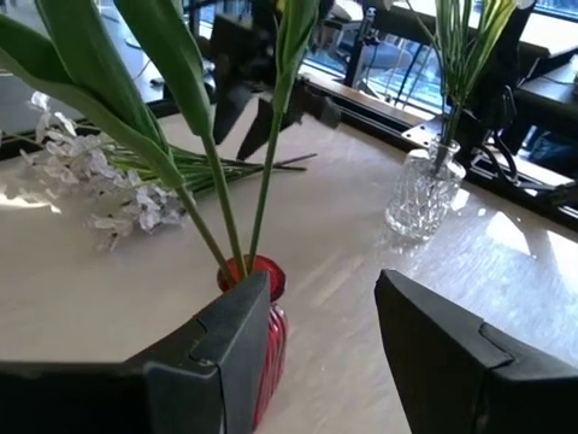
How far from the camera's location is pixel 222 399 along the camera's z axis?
0.207 ft

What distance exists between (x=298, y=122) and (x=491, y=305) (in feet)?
0.877

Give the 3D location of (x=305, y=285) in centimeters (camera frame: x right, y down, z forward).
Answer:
(1.5, 6.4, 36.6)

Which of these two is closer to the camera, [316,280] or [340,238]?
[316,280]

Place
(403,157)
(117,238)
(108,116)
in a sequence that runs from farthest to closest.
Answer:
(403,157) → (117,238) → (108,116)

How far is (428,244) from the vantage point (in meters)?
0.453

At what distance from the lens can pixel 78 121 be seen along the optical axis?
0.513 metres

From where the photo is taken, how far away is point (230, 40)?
1.149 feet

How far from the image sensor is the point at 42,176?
0.419m

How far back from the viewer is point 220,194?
0.176 meters

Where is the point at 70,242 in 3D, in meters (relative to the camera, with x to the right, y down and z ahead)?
(-0.202, 0.024, 0.352)

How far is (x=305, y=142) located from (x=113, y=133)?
483mm

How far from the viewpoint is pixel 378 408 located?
28.2 centimetres

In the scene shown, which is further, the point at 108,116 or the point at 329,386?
the point at 329,386

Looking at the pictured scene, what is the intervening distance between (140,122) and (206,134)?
1.15 inches

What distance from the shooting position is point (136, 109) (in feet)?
0.431

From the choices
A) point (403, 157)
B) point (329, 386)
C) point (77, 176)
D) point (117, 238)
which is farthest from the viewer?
point (403, 157)

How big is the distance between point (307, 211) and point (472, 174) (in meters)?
0.292

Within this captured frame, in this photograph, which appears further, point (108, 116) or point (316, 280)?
point (316, 280)

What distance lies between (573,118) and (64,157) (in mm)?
906

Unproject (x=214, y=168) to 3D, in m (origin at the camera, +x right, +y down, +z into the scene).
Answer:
(-0.032, -0.021, 0.167)

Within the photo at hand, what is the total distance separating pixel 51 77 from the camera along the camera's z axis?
116 mm

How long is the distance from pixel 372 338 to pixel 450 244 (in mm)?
188
